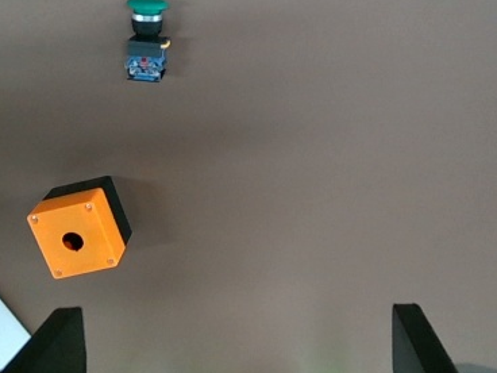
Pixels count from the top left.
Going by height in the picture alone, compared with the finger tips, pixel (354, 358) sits lower.
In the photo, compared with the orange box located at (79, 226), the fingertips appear lower.
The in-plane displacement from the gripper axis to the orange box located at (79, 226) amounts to 182 mm to the left and 85 mm down.
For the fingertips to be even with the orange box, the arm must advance 356 mm.
